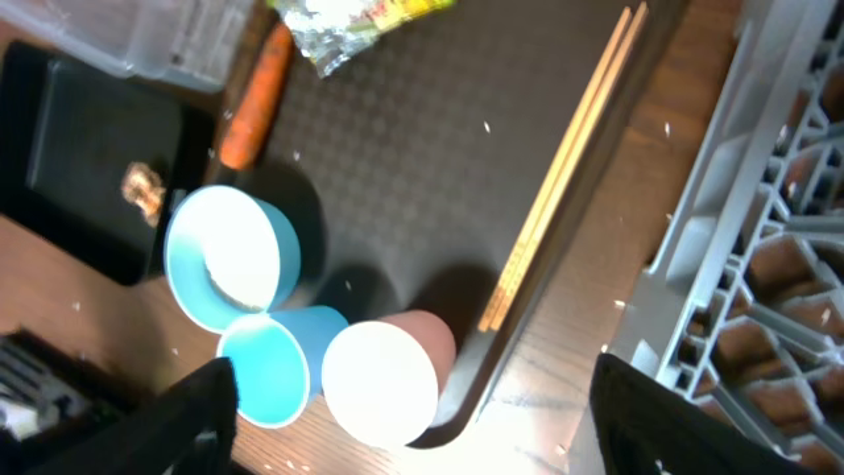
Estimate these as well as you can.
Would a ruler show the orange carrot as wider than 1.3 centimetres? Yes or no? yes
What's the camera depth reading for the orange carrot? 36.3 centimetres
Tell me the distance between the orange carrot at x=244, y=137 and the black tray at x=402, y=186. 14.4 centimetres
